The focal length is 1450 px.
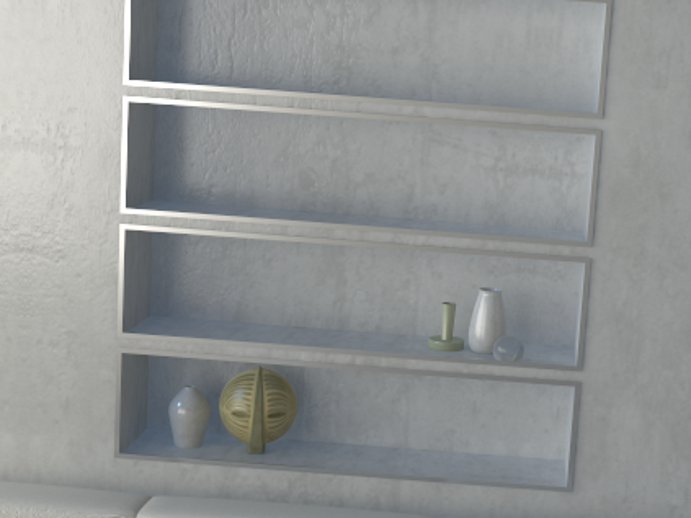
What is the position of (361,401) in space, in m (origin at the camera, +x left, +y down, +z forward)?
(-0.04, 0.31, 3.15)

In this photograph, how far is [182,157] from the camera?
3.12 metres

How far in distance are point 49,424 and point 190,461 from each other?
0.97 feet

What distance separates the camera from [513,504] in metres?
2.92

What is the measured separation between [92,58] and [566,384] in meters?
1.13

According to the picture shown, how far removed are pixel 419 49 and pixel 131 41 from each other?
58cm

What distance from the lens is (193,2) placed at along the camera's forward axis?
121 inches

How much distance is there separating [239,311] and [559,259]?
0.73 metres

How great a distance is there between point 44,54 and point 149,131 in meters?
0.28

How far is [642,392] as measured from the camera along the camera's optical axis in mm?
2851

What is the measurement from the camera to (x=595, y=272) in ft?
9.27

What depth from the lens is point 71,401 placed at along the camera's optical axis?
3002 millimetres

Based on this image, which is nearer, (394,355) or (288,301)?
(394,355)

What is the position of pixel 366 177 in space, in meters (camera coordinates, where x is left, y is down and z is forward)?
(-0.05, -0.17, 3.07)

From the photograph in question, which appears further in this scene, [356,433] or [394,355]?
[356,433]

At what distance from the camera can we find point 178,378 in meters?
3.19

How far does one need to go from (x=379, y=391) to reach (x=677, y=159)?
83 cm

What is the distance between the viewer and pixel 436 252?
3078mm

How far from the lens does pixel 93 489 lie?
115 inches

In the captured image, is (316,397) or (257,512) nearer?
(257,512)

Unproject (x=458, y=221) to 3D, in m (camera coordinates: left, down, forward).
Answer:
(-0.24, -0.08, 3.06)
